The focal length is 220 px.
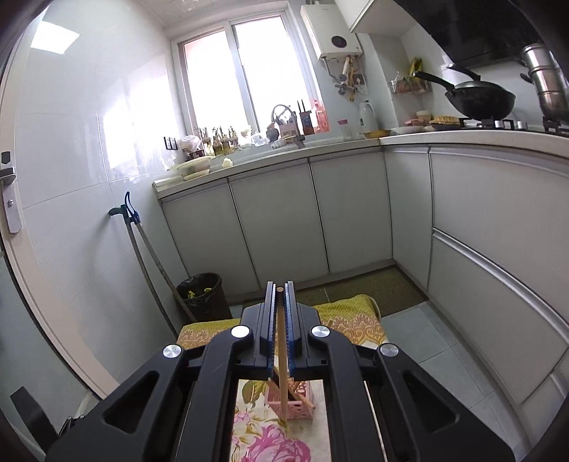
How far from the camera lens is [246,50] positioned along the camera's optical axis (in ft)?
4.385

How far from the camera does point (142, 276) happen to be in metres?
0.785

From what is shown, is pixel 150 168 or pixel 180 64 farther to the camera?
pixel 180 64

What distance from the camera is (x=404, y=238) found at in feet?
3.277

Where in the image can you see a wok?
[479, 99]

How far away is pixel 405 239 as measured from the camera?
39.47 inches

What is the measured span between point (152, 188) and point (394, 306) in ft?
4.501

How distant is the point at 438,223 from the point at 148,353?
48.92 inches

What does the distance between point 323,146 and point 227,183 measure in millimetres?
499

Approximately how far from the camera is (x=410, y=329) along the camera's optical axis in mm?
774

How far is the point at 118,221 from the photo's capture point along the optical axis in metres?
0.698

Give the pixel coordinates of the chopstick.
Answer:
(282, 355)

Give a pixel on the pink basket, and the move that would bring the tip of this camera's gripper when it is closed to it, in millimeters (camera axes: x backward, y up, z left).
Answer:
[298,404], offset (-165, -256, -31)

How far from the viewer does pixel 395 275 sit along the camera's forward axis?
1157 mm

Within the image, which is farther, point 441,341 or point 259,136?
point 259,136

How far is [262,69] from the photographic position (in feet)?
4.594

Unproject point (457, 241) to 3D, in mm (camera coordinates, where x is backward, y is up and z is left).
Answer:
(-582, -22, -617)

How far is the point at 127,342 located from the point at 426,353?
1128 mm

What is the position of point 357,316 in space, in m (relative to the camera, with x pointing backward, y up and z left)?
(-0.560, -0.229, -0.217)

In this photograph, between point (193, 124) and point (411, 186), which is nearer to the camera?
point (411, 186)
